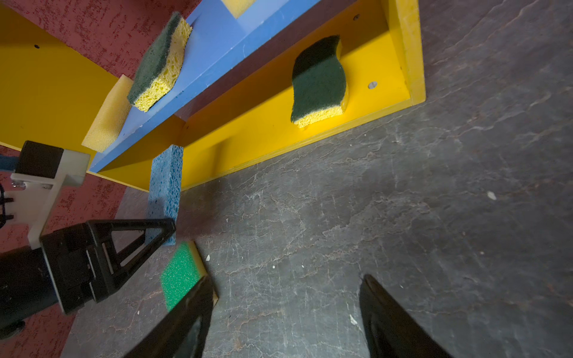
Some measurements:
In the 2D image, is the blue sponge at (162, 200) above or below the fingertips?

The blue sponge at (162, 200) appears above the fingertips in the 2D image.

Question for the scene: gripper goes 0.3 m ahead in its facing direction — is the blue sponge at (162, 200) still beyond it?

no

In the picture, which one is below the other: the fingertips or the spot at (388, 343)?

In the picture, the spot at (388, 343) is below the fingertips.

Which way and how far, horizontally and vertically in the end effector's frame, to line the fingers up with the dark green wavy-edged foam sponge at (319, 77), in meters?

Move 0.043 m right and 0.078 m up.

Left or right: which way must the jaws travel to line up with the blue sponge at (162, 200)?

My answer: left.

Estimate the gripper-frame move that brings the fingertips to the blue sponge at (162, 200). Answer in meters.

You'd move 0.154 m left, 0.052 m down and 0.150 m forward.

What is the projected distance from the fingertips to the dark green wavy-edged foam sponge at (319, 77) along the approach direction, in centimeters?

Close to 20.9 cm.

